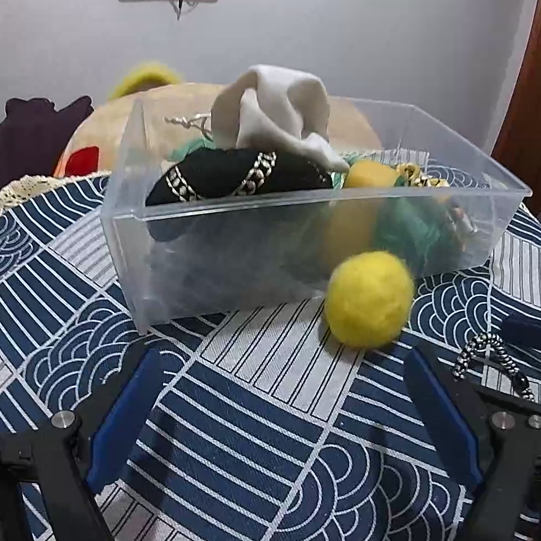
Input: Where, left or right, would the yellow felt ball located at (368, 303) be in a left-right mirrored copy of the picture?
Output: left
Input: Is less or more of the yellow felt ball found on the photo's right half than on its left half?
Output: more
